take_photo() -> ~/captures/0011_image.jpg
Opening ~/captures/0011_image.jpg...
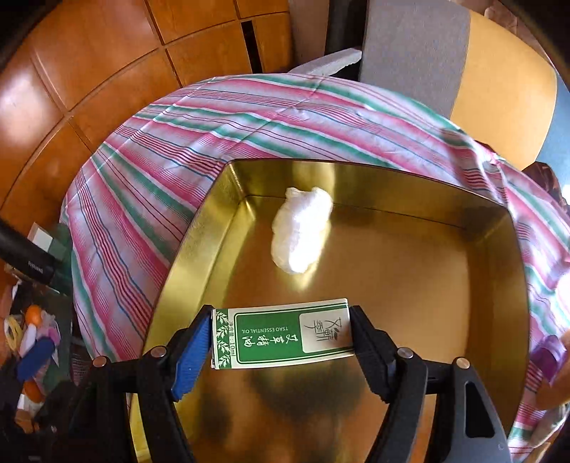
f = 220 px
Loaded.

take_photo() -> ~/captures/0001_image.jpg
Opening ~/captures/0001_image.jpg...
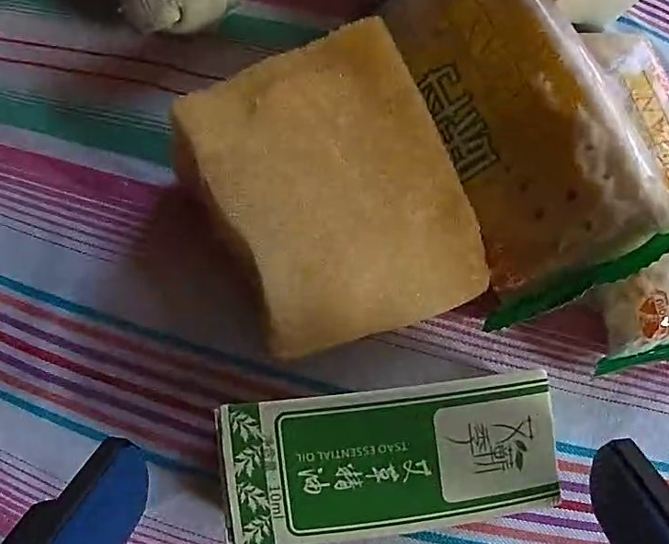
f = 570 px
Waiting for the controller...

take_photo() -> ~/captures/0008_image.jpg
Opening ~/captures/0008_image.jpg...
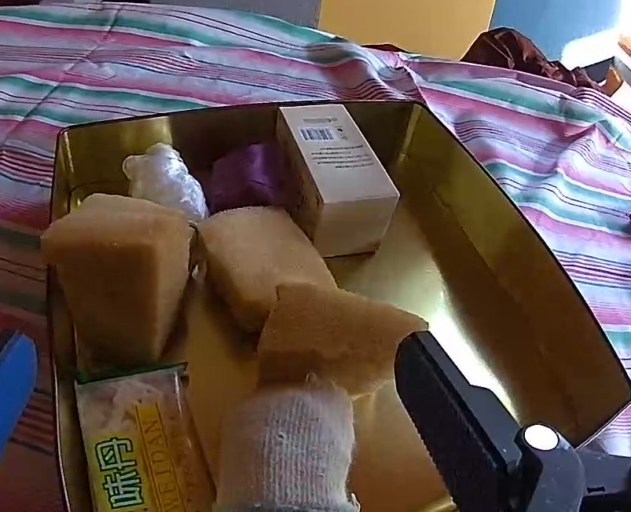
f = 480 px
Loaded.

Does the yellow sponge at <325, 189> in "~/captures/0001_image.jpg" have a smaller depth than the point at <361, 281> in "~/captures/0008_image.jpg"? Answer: yes
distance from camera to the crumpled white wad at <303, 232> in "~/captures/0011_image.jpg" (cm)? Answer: 15.8 centimeters
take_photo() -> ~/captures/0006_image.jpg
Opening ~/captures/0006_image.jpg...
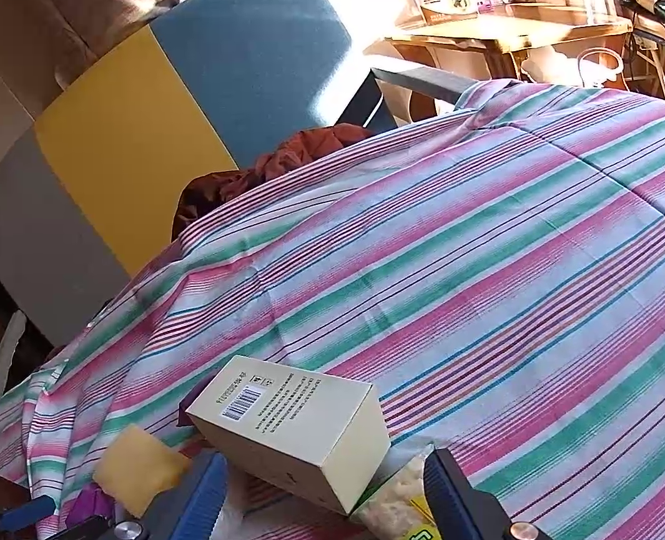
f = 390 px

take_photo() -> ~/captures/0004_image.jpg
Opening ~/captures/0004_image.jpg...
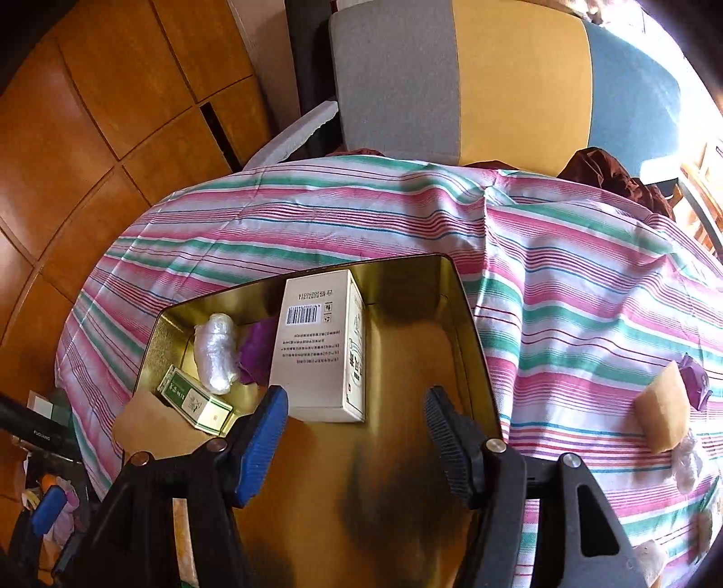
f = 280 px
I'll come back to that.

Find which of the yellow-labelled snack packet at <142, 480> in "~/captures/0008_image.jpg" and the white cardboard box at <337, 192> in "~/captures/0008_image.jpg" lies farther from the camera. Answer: the white cardboard box
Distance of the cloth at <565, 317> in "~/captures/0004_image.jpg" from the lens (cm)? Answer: 18.7 centimeters
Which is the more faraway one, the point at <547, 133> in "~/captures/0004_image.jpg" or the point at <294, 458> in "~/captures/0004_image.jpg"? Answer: the point at <547, 133> in "~/captures/0004_image.jpg"
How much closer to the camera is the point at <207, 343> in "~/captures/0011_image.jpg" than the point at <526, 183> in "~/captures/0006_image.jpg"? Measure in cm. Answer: 21.7 centimeters
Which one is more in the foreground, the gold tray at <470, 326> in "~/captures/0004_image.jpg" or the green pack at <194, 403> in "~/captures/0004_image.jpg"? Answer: the gold tray
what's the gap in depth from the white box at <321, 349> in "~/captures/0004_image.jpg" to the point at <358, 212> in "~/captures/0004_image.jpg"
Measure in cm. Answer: 14.2 centimeters
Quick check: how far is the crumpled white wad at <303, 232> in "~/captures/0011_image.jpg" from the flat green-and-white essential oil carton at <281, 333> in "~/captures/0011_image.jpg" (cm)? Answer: 8.1 centimeters
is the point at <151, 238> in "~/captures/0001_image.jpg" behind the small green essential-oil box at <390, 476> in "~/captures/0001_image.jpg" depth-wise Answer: yes
